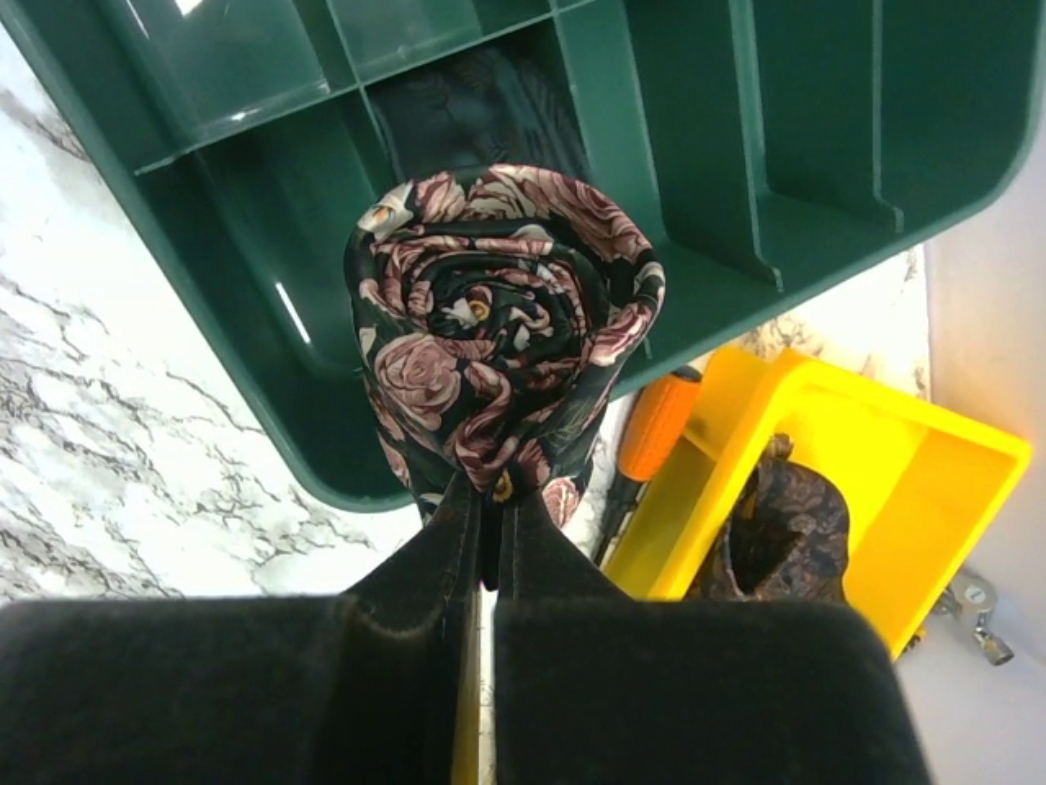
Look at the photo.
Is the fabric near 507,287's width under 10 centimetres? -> yes
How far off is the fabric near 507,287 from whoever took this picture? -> roughly 14.0 centimetres
